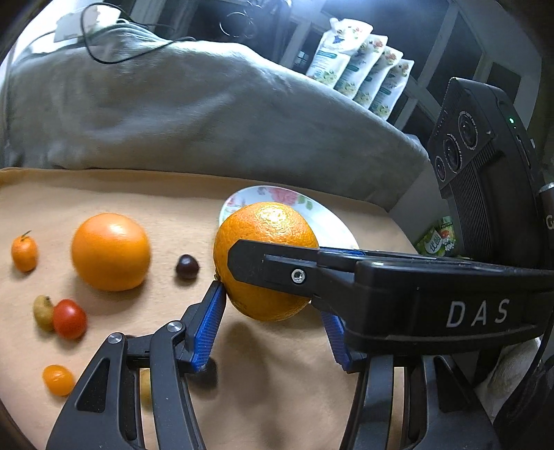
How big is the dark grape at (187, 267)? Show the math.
Real size ~ 2.4 cm
Edge pixels: (183, 280), (192, 255)
Apparent size = sqrt((192 - 183)**2 + (280 - 255)**2) = 27 px
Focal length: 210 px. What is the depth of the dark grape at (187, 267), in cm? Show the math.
Distance from the camera = focal length * real size / apparent size = 210 * 2.4 / 27 = 18.7 cm
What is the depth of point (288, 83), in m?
0.219
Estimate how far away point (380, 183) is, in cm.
39.5
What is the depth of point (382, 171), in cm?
37.1
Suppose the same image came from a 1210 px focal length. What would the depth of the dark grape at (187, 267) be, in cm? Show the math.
Distance from the camera = focal length * real size / apparent size = 1210 * 2.4 / 27 = 107.6 cm
